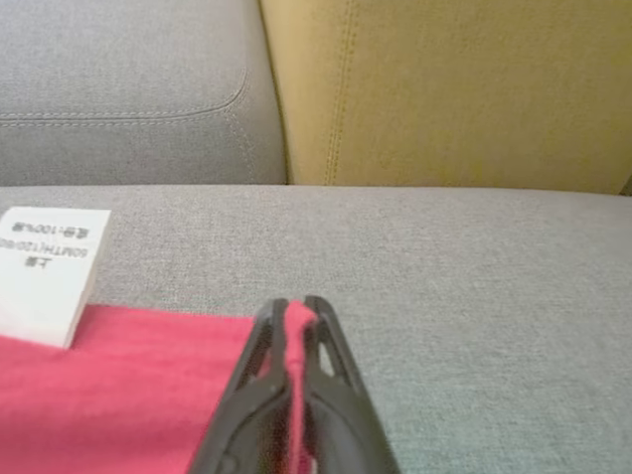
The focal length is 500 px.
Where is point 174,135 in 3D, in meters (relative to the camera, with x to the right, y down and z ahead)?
(-0.118, -0.084, 0.413)

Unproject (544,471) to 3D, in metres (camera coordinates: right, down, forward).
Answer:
(0.074, 0.076, 0.158)

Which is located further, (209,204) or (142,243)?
(209,204)

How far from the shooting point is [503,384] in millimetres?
184

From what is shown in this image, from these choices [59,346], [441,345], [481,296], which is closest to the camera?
[59,346]

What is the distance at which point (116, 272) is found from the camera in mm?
210

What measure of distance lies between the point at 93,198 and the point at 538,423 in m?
0.24

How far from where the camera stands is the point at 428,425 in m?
0.17

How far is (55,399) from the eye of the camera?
142mm

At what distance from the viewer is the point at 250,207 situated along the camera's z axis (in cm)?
26.6

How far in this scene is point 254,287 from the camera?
0.21m

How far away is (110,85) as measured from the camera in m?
0.41

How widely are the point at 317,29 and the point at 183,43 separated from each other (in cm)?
15.8

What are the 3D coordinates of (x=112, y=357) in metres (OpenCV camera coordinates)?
(-0.068, 0.041, 0.160)

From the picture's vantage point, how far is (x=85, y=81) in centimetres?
40.6

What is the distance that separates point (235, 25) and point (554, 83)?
1.085 ft

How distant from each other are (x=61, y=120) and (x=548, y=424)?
39.3cm

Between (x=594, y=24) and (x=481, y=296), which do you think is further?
(x=594, y=24)

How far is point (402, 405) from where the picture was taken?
0.17 meters

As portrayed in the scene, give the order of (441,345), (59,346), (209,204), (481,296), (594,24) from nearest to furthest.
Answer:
(59,346), (441,345), (481,296), (209,204), (594,24)

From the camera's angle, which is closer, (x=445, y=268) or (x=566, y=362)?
(x=566, y=362)

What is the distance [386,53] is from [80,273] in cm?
25.1
